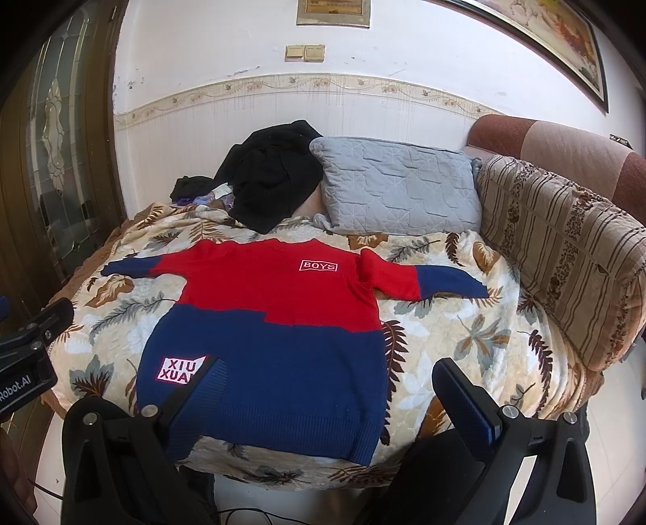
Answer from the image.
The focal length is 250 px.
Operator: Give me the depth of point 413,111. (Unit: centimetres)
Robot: 86.6 cm
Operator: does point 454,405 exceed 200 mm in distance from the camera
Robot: No
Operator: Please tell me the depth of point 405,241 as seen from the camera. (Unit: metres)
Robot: 0.679 m
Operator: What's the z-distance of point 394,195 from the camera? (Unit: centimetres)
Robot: 70.3 cm
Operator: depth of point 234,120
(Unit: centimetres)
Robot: 88.8 cm
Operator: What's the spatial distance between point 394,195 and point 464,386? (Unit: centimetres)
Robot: 70.9 cm
